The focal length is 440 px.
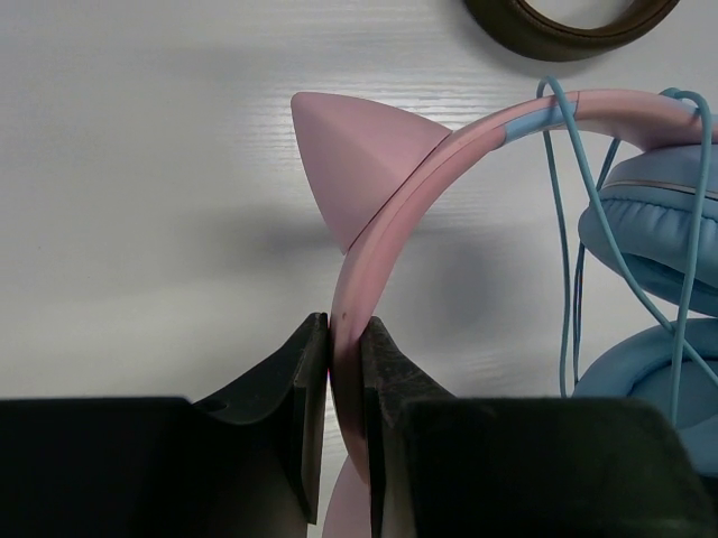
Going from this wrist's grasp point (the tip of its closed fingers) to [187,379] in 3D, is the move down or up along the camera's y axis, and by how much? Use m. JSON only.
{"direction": "down", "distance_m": 0.040}

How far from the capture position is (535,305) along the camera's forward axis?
0.28 m

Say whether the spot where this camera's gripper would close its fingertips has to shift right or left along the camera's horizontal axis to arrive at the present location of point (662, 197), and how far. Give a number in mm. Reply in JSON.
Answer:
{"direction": "right", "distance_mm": 96}

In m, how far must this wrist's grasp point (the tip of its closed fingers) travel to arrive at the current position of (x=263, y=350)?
0.11

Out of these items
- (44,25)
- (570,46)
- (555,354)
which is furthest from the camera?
(555,354)

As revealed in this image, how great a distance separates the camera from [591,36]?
0.803 ft

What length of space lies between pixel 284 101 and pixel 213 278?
103mm

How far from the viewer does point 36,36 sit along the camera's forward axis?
0.21 metres

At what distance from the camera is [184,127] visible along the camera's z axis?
22.6cm

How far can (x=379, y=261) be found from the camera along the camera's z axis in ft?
0.39

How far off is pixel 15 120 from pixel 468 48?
242mm

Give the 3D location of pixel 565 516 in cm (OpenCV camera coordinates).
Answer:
(1.3, 1.6, 2.9)

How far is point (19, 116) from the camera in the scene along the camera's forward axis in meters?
0.21

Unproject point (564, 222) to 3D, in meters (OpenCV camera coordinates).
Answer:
(0.129, -0.034, 0.279)

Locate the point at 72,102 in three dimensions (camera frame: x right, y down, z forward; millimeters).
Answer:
(-142, -85, 213)

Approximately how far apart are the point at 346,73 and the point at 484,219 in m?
0.12

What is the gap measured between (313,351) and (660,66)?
0.32 metres

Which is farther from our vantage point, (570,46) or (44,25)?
(570,46)

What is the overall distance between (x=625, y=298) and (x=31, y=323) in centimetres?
35.5

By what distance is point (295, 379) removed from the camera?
0.09 meters

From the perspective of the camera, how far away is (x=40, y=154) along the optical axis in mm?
212

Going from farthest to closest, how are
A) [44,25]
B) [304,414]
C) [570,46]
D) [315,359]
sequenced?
[570,46] > [44,25] > [315,359] > [304,414]

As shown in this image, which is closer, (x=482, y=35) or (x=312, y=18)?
(x=312, y=18)

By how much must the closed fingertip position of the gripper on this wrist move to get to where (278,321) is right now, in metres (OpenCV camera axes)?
(-0.041, 0.009, 0.096)

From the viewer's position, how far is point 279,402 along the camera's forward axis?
0.07 meters

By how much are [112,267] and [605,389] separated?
0.780 feet
